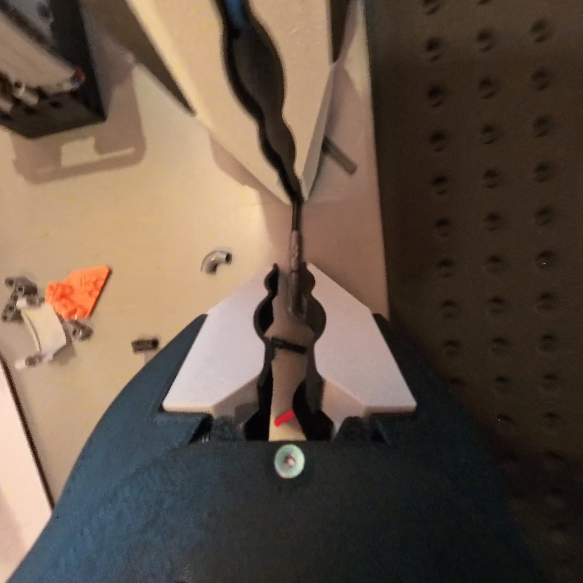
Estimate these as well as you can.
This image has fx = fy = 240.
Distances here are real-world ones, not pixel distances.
How far off is the point at 150,299 from the point at 77,389? Reply in plain English.

My estimate is 89 mm.

Measured from the camera, is the point at 470,229 farther than the point at 77,389? Reply YES or NO.

NO.

What distance is the point at 112,465 from the camera at? Reply in plain English.

The camera is 52 mm from the point at 112,465.

depth of the point at 247,35
Reply in plain English.

Somewhere near 145 mm.

I need to know which is nearer the camera, the point at 52,130 or the point at 151,6. Reply in plain English.

Should be the point at 151,6.

Can you measure the point at 151,6 to the point at 247,35? Reply in plain English.

I get 92 mm.

is the point at 150,299 closer than 300 mm to the camera
Reply YES or NO.

YES.

